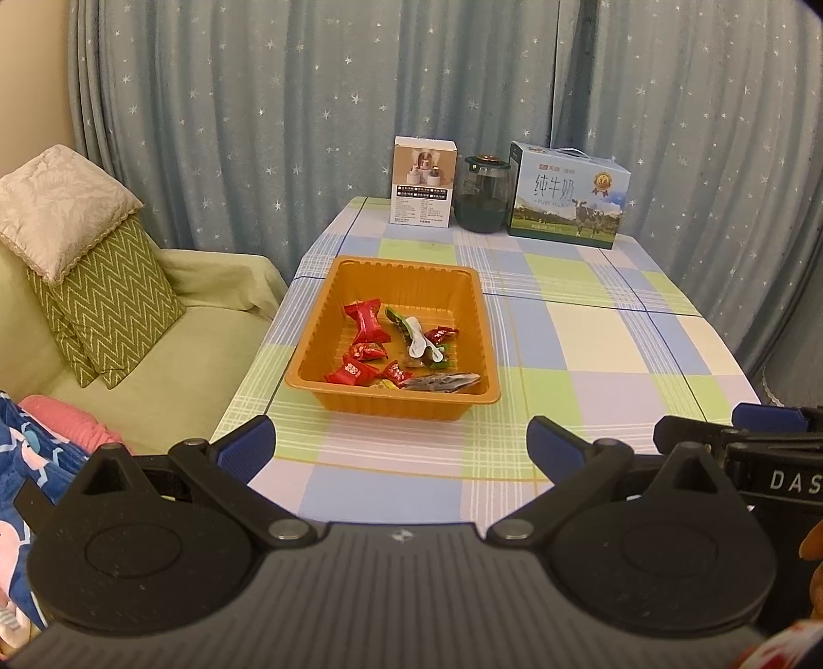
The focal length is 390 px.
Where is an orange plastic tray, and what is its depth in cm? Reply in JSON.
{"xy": [435, 294], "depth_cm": 57.8}
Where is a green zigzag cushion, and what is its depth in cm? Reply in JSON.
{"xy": [118, 300], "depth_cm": 82.4}
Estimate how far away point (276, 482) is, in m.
0.34
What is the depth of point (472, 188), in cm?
79.0
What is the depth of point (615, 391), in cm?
46.4
